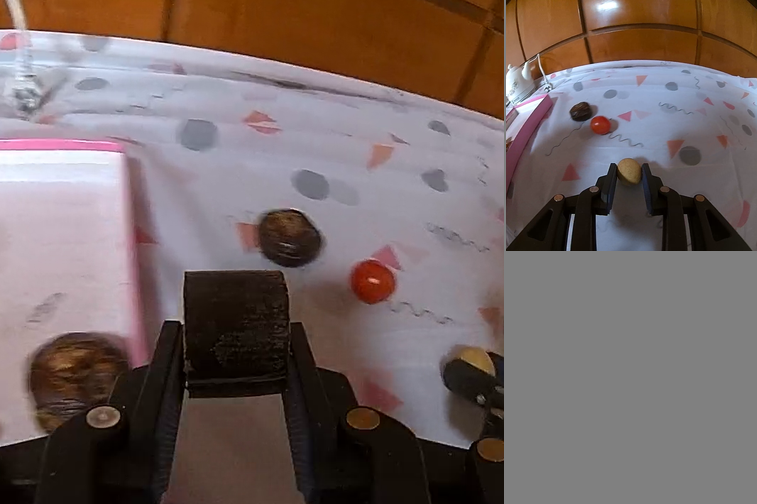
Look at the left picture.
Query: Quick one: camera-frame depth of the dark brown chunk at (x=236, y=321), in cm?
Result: Close to 10.8 centimeters.
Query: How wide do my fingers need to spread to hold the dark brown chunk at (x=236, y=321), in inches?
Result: Close to 1.1 inches.
